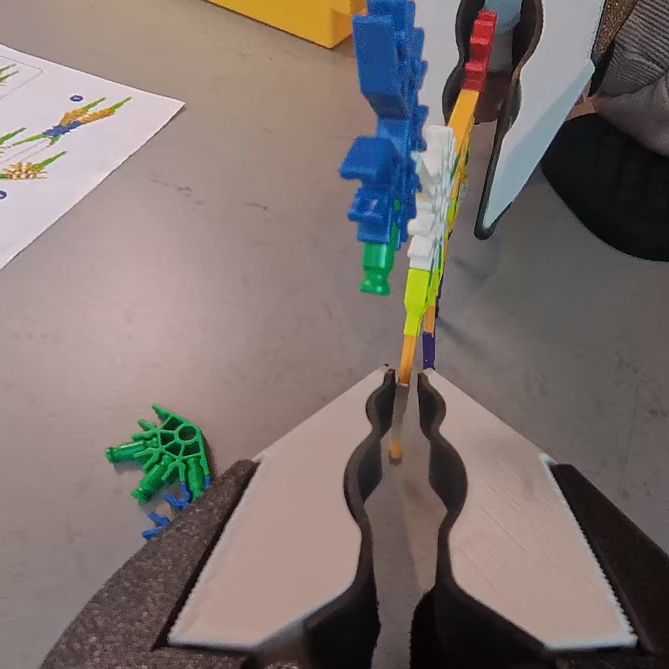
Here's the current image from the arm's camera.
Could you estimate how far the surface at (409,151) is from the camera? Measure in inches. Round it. 4 inches
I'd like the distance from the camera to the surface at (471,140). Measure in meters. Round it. 0.33 meters
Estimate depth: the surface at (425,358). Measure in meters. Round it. 0.20 meters
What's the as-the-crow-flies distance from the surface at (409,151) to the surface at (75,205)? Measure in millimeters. 226 millimeters
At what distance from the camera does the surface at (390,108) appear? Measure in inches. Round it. 4 inches
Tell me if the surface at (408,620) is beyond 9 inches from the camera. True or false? false
